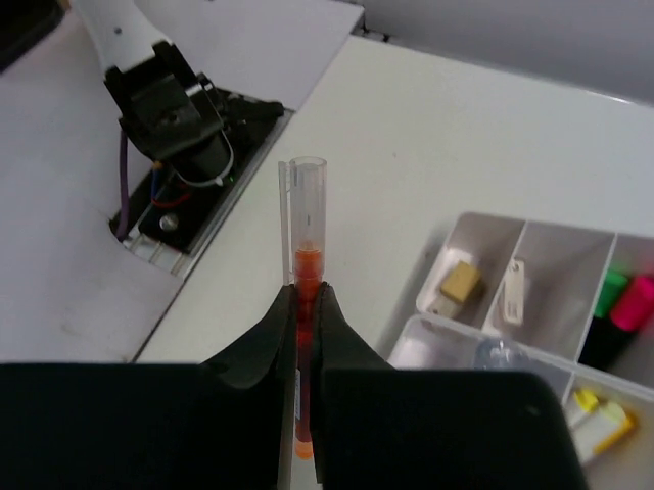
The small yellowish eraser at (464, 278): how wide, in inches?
1 in.

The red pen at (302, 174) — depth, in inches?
5 in.

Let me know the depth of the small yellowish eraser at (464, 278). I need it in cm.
34 cm.

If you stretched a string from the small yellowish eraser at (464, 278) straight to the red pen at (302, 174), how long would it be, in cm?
26 cm.

